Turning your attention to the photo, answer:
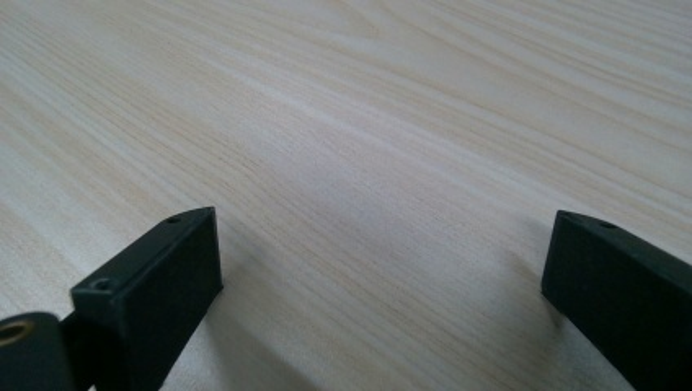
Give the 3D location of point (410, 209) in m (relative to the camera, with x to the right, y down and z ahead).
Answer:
(0.020, 0.004, 0.110)

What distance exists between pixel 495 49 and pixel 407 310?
0.365 ft

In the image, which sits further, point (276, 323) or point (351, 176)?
point (351, 176)

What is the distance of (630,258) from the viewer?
6.2 centimetres

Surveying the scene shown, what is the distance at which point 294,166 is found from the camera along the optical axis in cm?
11.7

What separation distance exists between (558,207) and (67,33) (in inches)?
7.94

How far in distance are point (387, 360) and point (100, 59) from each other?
15.5 centimetres

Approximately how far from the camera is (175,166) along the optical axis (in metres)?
0.118

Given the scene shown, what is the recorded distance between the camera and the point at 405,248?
10.4cm

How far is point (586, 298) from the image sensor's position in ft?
0.237

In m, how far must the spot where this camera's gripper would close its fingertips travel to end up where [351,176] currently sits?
0.015

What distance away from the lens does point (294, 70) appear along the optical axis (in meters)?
0.138

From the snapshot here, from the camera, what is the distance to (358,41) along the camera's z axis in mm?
146

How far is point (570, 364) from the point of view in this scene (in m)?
0.089

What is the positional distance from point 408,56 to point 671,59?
104 millimetres

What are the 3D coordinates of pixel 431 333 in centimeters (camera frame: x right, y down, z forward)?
(2.3, 3.6, 9.3)

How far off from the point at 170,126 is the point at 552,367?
0.453ft

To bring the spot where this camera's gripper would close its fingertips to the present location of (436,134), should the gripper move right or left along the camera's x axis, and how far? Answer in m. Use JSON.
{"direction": "right", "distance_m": 0.023}

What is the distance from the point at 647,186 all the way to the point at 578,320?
0.068m

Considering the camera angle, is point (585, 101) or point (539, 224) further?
point (585, 101)

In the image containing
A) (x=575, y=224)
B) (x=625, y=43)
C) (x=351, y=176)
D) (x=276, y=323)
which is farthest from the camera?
(x=625, y=43)

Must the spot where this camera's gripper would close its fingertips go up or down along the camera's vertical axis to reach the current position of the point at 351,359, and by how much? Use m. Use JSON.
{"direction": "down", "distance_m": 0.035}

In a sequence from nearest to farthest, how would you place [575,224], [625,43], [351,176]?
[575,224], [351,176], [625,43]

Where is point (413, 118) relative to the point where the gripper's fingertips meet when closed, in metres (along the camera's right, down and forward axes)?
(0.016, -0.034, 0.014)

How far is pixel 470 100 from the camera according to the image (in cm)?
13.0

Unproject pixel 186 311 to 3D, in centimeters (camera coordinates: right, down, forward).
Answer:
(-3.1, 2.3, 7.0)

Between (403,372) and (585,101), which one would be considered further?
(585,101)
